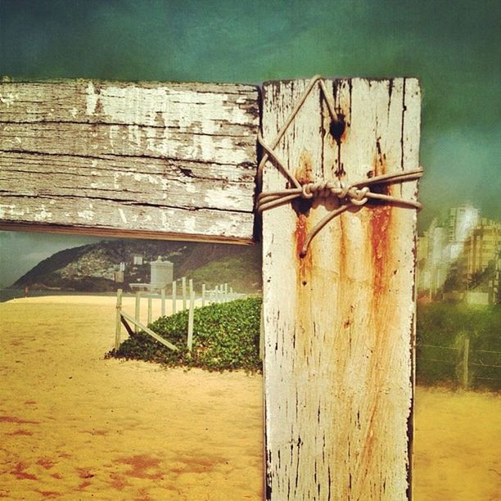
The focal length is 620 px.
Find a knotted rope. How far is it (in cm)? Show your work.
Position in the image: (326, 187)
Endpoints: (264, 155), (419, 208)
Apparent span = sqrt((419 - 264)^2 + (208 - 155)^2) = 164 px
Real span: about 10.8 cm
Depth = focal length * real span / apparent span = 620 * 10.8 / 164 = 40.8 cm
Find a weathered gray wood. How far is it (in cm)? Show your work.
Position in the image: (340, 298)
Endpoints: (334, 498), (347, 82)
Apparent span = sqrt((347 - 334)^2 + (498 - 82)^2) = 416 px
Real span: about 27.5 cm
Depth = focal length * real span / apparent span = 620 * 27.5 / 416 = 41.0 cm
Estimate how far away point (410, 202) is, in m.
0.409
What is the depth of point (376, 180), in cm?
40.8
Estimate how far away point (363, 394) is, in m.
0.408
